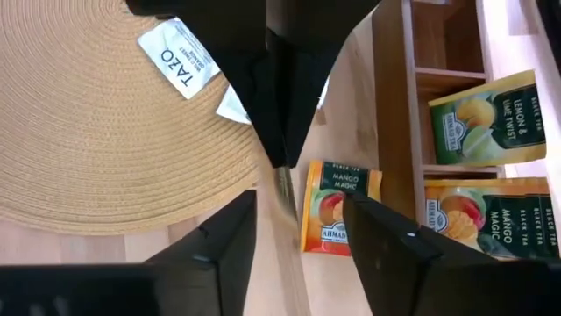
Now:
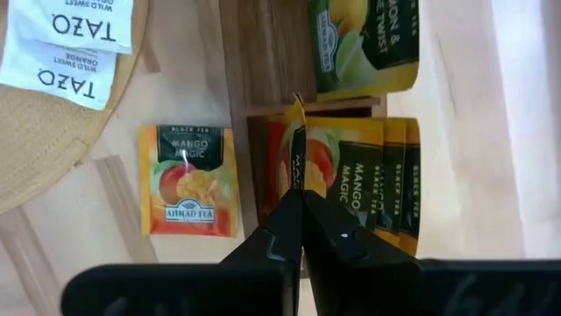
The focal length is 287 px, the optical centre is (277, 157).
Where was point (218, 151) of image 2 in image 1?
[365, 186]
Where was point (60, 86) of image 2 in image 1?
hidden
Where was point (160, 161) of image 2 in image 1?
[321, 189]
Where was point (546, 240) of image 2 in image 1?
out of view
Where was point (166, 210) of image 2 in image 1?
[322, 230]
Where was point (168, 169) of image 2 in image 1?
[328, 196]
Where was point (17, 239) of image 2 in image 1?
hidden
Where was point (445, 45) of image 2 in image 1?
hidden
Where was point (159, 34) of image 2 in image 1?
[328, 100]
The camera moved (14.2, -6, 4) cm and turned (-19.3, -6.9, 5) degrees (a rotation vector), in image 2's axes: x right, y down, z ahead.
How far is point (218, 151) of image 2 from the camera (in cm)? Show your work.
In image 1: (365, 186)
Lens distortion: small
Corrected for the turn = (365, 186) rotated by (19.3, 6.9, -5) degrees = (406, 77)
Disparity in x = 406 − 218 = 188 px
Pixels from centre = 406 − 277 = 129 px
Depth = (focal length × move right − pixels from centre × move ahead) / disparity = (287 × 14.2 − 129 × 4) / 188 = (4075.4 − 516) / 188 = 3559.4 / 188 = 18.9 cm
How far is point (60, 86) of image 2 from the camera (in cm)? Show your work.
In image 1: hidden, so can't triangulate
Depth by eye ≈ 17.4 cm
